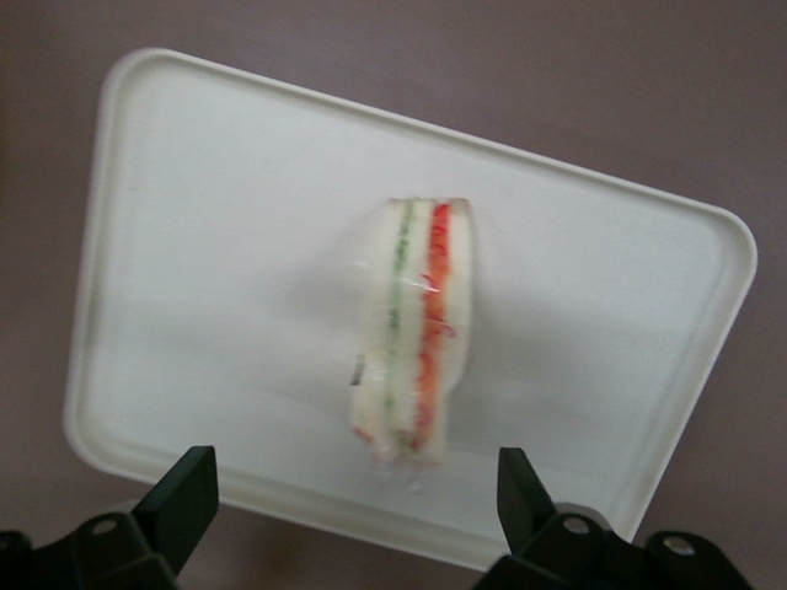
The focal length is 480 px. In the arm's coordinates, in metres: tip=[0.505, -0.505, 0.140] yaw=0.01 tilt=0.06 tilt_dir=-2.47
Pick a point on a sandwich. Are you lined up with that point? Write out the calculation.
Sandwich: pixel (412, 332)
Where the gripper would land: (381, 362)
Error right in the image: about 0.017 m
Error up in the image: about 0.017 m
Image right, in the arm's axes = (cos(yaw), sin(yaw)) = (cos(0.01), sin(0.01)) = (1.000, 0.010)
Image up, in the arm's axes = (-sin(yaw), cos(yaw)) = (-0.010, 1.000)
Move = error right * image right + error up * image up = 0.017 * (1.000, 0.010) + 0.017 * (-0.010, 1.000) = (0.017, 0.017) m
New position = tip + move = (0.505, -0.505) + (0.017, 0.017) = (0.522, -0.488) m
Distance to move = sqrt(0.017^2 + 0.017^2) = 0.024 m
Lined up (within 0.02 m)? 0.024 >= 0.02, so no
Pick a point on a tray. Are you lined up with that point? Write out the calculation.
Tray: pixel (210, 246)
Where the gripper would land: (381, 362)
Error right in the image: about -0.105 m
Error up in the image: about 0.060 m
Image right, in the arm's axes = (cos(yaw), sin(yaw)) = (cos(0.01), sin(0.01)) = (1.000, 0.010)
Image up, in the arm's axes = (-sin(yaw), cos(yaw)) = (-0.010, 1.000)
Move = error right * image right + error up * image up = -0.105 * (1.000, 0.010) + 0.060 * (-0.010, 1.000) = (-0.106, 0.059) m
New position = tip + move = (0.505, -0.505) + (-0.106, 0.059) = (0.399, -0.446) m
Distance to move = sqrt((-0.106)^2 + 0.059^2) = 0.121 m
Lined up (within 0.02 m)? 0.121 >= 0.02, so no
